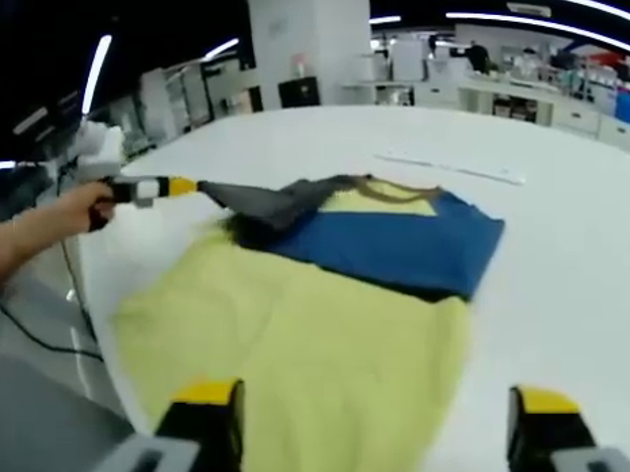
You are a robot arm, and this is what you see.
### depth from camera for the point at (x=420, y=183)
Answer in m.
0.431 meters

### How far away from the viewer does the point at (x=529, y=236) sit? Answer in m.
0.273 meters

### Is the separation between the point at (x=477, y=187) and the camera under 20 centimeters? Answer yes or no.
no

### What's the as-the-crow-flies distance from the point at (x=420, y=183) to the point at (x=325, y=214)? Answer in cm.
17.3 centimeters

